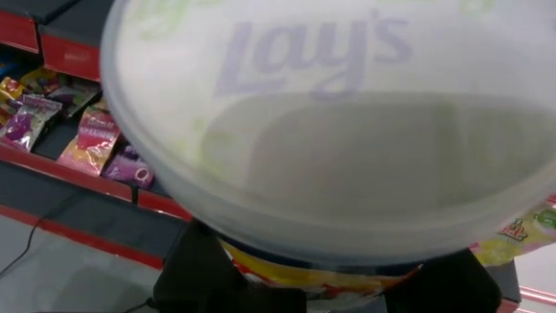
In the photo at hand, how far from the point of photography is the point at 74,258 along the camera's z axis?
3.435 feet

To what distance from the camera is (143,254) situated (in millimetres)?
1019

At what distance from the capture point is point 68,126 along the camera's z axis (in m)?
0.808

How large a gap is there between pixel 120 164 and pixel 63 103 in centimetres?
26.2

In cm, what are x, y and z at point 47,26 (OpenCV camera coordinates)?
(-28.2, -15.9, 38.9)

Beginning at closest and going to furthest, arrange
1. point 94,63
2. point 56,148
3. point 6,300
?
point 94,63 < point 56,148 < point 6,300

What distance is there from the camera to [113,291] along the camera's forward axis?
3.313ft

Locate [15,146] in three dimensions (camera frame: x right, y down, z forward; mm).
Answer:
(-617, -24, 754)

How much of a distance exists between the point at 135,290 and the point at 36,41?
0.852 meters

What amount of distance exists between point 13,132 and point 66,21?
1.742 ft

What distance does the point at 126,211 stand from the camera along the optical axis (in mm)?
1079

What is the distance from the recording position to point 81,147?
755 mm

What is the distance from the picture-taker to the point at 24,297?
986 millimetres

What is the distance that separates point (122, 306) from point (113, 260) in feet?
0.482

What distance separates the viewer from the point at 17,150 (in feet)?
2.477

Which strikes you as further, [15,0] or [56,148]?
[56,148]

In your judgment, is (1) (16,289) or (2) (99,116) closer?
(2) (99,116)

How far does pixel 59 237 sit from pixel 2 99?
49.4 cm

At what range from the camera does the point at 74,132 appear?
2.625ft

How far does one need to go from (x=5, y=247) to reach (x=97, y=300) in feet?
1.196

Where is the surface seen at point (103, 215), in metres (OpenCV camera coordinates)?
(-0.584, 0.197, 1.067)

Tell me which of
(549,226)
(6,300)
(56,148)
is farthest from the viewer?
(6,300)

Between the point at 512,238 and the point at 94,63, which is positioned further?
the point at 512,238
